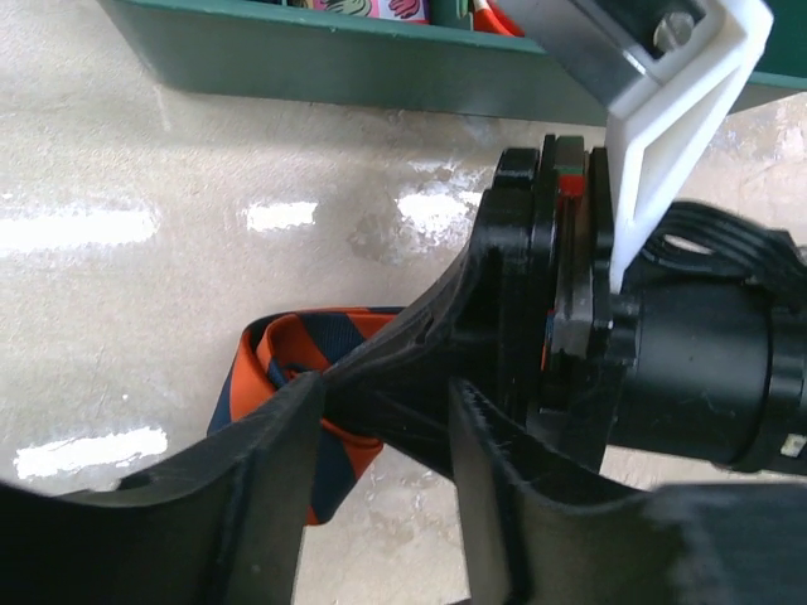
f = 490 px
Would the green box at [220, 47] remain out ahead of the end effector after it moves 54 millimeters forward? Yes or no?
yes

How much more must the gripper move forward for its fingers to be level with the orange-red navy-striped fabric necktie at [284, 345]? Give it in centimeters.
about 4.2 centimeters

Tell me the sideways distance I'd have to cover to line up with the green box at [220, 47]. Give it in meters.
0.053 meters to the left

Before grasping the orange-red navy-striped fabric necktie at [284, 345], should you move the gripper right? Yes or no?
no

